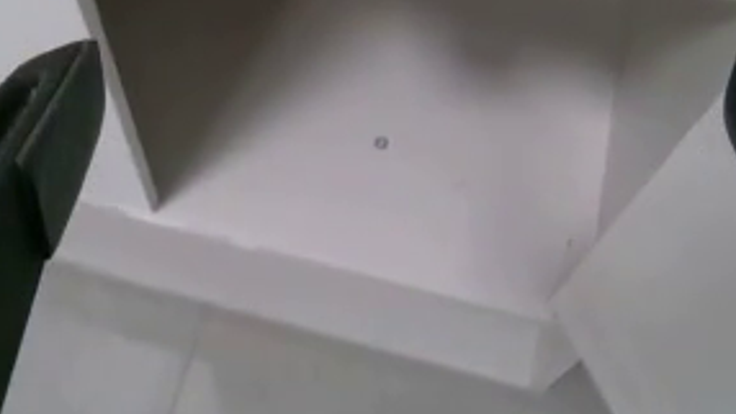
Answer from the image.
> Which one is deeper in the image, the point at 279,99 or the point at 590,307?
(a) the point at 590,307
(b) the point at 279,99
(b)
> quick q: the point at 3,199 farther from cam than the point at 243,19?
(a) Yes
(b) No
(b)
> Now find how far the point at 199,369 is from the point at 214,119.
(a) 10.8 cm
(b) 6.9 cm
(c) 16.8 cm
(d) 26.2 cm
(c)
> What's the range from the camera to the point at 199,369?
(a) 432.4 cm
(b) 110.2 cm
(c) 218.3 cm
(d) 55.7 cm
(d)
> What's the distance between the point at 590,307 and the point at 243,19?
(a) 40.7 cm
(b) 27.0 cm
(b)
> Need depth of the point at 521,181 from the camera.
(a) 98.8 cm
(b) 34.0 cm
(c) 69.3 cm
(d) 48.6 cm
(d)
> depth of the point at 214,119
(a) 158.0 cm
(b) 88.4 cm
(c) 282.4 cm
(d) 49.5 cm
(d)
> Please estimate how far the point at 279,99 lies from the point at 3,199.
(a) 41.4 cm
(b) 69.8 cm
(a)
